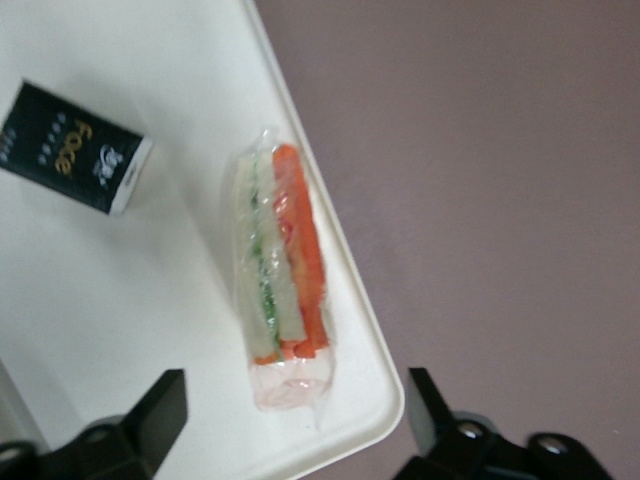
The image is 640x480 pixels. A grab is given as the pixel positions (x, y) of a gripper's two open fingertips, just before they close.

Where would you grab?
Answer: [[217, 284], [340, 274]]

